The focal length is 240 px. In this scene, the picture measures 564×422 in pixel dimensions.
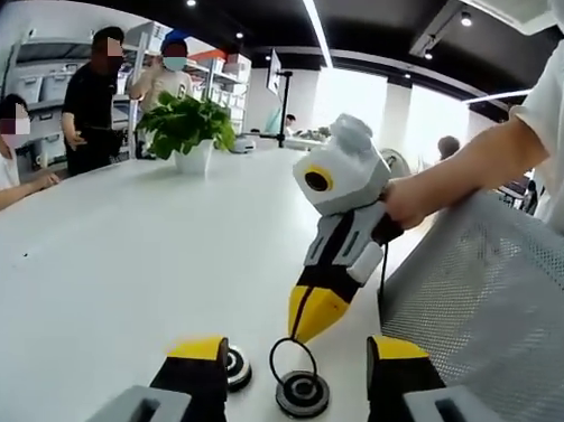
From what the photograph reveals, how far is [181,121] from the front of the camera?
2.309 ft

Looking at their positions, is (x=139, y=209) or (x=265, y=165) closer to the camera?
(x=139, y=209)

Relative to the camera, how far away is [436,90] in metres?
4.368

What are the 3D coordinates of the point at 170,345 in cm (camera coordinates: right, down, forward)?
(-11.1, 12.6, 18.4)

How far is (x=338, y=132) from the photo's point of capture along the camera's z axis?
0.644 feet

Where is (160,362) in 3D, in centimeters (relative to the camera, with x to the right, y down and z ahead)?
(-11.5, 13.3, 16.3)

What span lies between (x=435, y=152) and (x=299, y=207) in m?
5.768

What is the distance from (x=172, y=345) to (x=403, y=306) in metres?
0.259

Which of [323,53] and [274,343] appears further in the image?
[323,53]

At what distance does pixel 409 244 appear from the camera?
1.506ft

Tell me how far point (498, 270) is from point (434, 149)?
6.014 m

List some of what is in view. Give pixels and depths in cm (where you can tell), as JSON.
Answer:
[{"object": "thin black rubber ring", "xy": [290, 357]}, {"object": "potted plant", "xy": [184, 127], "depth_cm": 71.7}]

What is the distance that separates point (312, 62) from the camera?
497.4cm

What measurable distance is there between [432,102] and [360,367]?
6322 millimetres

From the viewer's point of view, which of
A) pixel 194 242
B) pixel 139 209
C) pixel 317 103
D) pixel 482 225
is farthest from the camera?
pixel 317 103

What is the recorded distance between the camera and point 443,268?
8.46 inches

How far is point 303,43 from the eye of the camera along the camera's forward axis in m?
4.065

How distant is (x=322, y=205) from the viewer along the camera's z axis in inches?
9.06
